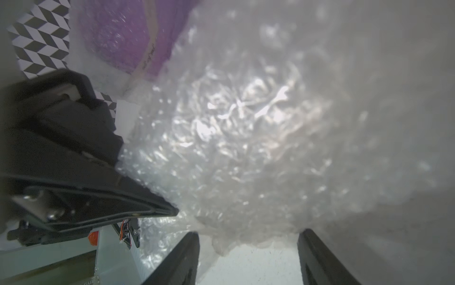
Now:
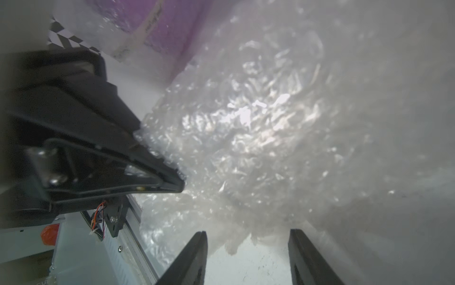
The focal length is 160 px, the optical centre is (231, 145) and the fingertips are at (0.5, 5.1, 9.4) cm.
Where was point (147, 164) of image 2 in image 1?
[133, 196]
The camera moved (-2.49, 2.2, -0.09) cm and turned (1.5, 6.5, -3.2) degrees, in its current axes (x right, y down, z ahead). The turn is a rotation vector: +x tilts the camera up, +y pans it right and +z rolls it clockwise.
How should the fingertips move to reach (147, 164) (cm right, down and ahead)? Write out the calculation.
Match in image 1: (133, 196)
Lens distortion: small
With the camera's turn undone = (133, 196) rotated by (-1.5, -6.5, 3.2) degrees = (102, 199)
Parallax in x = 102 − 147 = -45 px
Pixels from centre = 102 − 231 = -129 px
Depth = (focal length × move right − pixels from centre × move ahead) ÷ parallax = (160 × (-2.49) − (-129) × (-0.09)) ÷ (-45) = (-398.4 − 11.61) ÷ (-45) = -410.01 ÷ (-45) = 9.1 cm
Right of the camera = (x − centre x) × depth ÷ focal length = (147 − 231) × 9.1 ÷ 160 = -4.8 cm
Down from the camera = (y − centre y) × depth ÷ focal length = (164 − 145) × 9.1 ÷ 160 = 1.1 cm
Offset = (right, down, depth) − fingertips = (-4.8, 1.1, 9.1) − (0.5, 5.1, 9.4) = (-5.3, -4.0, -0.3) cm
Between the fingers? no
